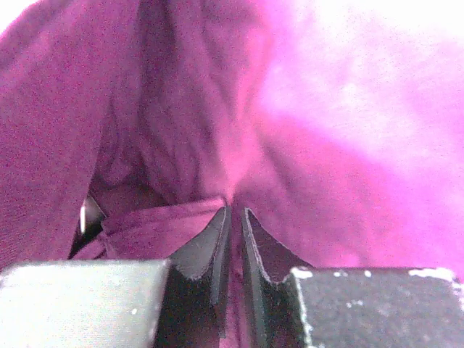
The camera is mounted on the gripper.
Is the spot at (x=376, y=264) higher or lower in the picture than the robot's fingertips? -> lower
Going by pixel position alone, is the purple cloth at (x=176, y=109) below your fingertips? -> no
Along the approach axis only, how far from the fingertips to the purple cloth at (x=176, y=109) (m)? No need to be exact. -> approximately 0.06 m
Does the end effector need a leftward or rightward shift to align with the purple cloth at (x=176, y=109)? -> left
